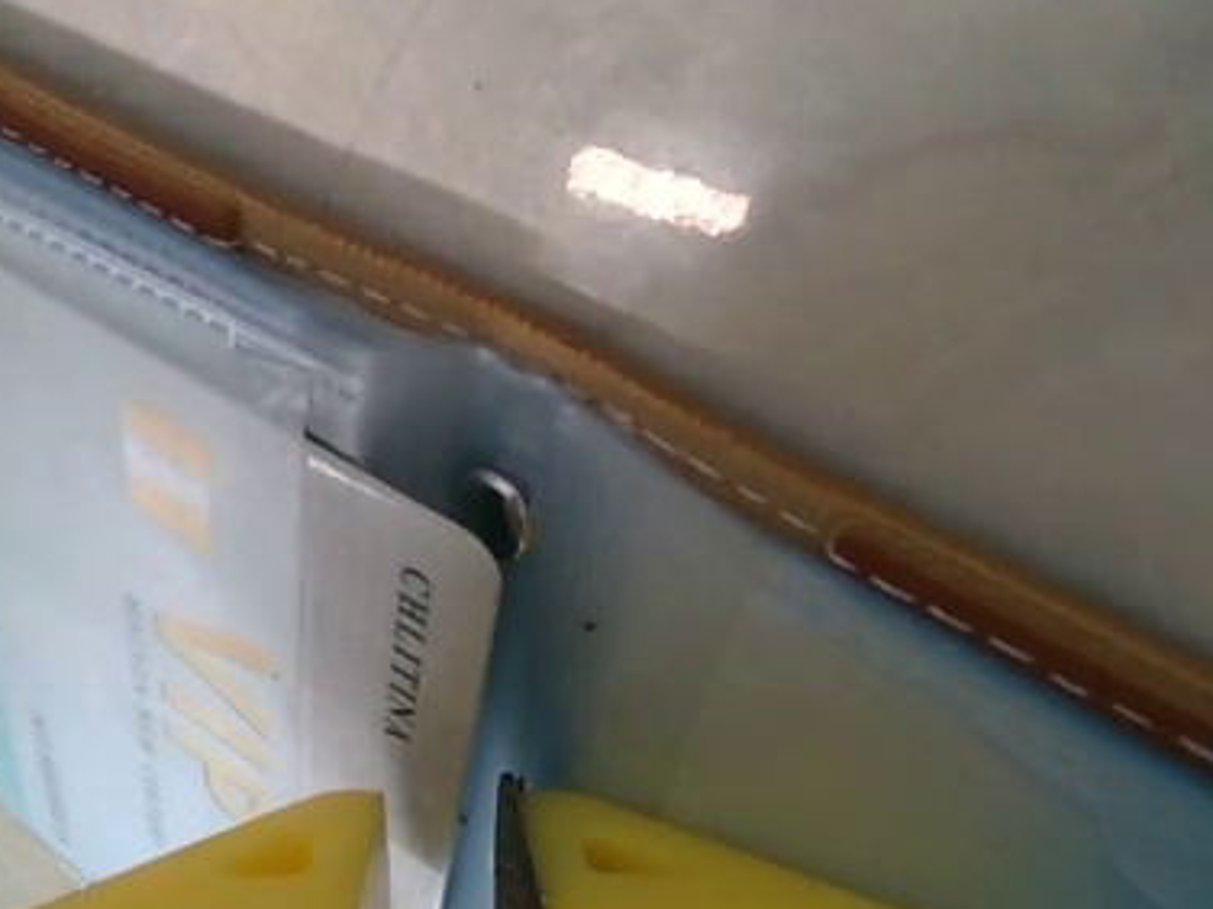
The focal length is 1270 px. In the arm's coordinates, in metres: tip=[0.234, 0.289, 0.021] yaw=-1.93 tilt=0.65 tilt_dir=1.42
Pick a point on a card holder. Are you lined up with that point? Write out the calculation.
Card holder: at (753, 655)
Going straight down, the gripper lands at: (447, 855)
Gap right in the image ≈ 0.018 m
Gap up in the image ≈ 0.028 m
Image right, in the arm's axes = (cos(yaw), sin(yaw)) = (cos(-1.93), sin(-1.93)) = (-0.352, -0.936)
Image up, in the arm's axes = (-sin(yaw), cos(yaw)) = (0.936, -0.352)
Move = gap right × image right + gap up × image up = 0.018 × (-0.352, -0.936) + 0.028 × (0.936, -0.352) = (0.020, -0.027) m
New position = tip + move = (0.234, 0.289) + (0.020, -0.027) = (0.254, 0.262) m
Length of the move = √(0.020² + (-0.027)²) = 0.034 m
Lined up (within 0.02 m)? 0.034 ≥ 0.02, so no
